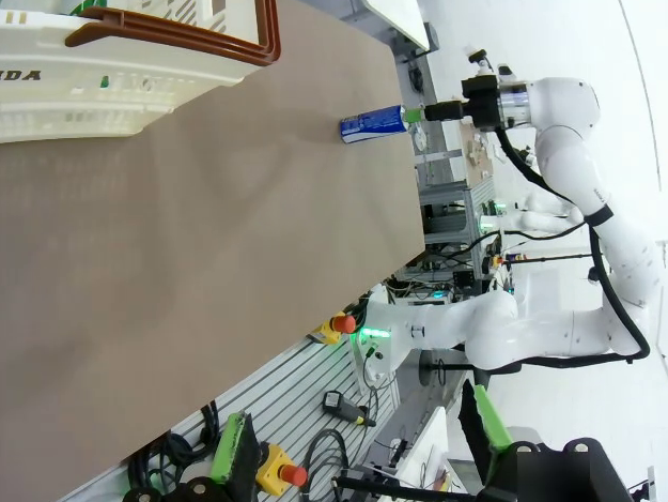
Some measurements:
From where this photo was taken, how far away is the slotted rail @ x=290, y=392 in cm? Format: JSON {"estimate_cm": 81.8}
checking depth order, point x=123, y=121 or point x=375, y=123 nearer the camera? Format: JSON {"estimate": "point x=123, y=121"}
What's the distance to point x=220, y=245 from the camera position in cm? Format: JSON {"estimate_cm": 52.3}
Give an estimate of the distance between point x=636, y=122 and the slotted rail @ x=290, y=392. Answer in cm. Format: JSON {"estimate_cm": 393.5}
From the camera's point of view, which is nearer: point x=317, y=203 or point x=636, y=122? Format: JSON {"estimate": "point x=317, y=203"}
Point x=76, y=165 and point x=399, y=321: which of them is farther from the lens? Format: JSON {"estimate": "point x=399, y=321"}
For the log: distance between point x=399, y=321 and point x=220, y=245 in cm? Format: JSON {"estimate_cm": 60.1}
